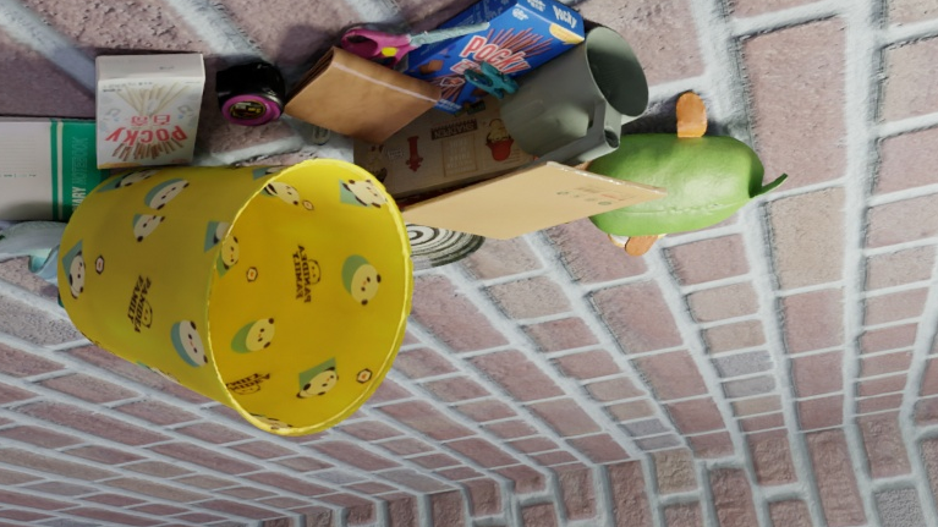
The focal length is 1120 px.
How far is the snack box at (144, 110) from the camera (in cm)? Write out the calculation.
Edge pixels: (148, 53), (148, 167)
True size parallel to the image plane ≈ 9.7 cm
Size in the image = 167 - 53 = 114 px
Distance = focal length × true size / size in the image = 1120 × 9.7 / 114 = 95.3 cm
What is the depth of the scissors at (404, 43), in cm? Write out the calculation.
Edge pixels: (342, 34), (486, 29)
True size parallel to the image plane ≈ 11.5 cm
Size in the image = √((486 - 342)² + (34 - 29)²) = 144 px
Distance = focal length × true size / size in the image = 1120 × 11.5 / 144 = 89.4 cm
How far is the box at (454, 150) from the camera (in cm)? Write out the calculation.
Edge pixels: (353, 162), (500, 116)
True size parallel to the image plane ≈ 14.4 cm
Size in the image = √((500 - 353)² + (162 - 116)²) = 154 px
Distance = focal length × true size / size in the image = 1120 × 14.4 / 154 = 104.7 cm
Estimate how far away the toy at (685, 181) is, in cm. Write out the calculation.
Edge pixels: (609, 237), (740, 140)
True size parallel to the image plane ≈ 16.5 cm
Size in the image = √((740 - 609)² + (237 - 140)²) = 163 px
Distance = focal length × true size / size in the image = 1120 × 16.5 / 163 = 113.4 cm
